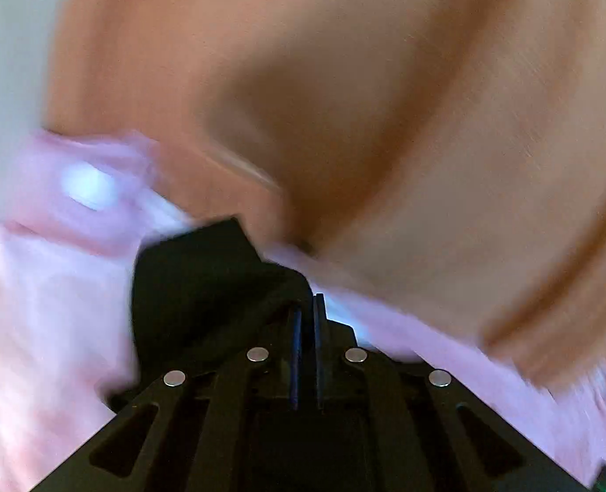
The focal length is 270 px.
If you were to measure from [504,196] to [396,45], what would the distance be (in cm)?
17.0

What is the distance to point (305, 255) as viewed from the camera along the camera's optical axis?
35.2 cm

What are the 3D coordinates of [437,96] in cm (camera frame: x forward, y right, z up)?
(16.3, 10.2, 11.3)

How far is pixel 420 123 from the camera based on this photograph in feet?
0.595

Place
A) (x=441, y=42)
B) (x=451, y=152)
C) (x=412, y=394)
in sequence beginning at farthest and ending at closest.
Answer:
(x=451, y=152) → (x=441, y=42) → (x=412, y=394)

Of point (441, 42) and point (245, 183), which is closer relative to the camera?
point (441, 42)

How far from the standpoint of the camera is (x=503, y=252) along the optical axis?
0.247 metres

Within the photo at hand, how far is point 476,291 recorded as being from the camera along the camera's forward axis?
29.5 centimetres

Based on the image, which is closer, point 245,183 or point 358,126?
point 358,126

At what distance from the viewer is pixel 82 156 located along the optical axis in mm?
233

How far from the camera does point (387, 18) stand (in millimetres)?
132

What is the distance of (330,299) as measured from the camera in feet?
1.107

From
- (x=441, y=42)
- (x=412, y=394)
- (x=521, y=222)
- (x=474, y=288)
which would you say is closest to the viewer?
(x=412, y=394)

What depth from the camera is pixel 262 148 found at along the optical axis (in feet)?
0.747

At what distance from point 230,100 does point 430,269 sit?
0.901 feet

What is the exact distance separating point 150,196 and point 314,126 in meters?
0.225

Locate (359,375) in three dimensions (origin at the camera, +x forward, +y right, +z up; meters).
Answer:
(0.070, 0.016, -0.037)

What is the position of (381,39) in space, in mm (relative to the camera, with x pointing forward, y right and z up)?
(144, 56, 146)

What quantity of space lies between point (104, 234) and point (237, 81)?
0.225m

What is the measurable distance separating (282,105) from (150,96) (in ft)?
0.491

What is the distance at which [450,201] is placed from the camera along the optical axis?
0.720 feet

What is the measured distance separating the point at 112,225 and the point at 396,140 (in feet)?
1.017

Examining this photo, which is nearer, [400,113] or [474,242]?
[400,113]
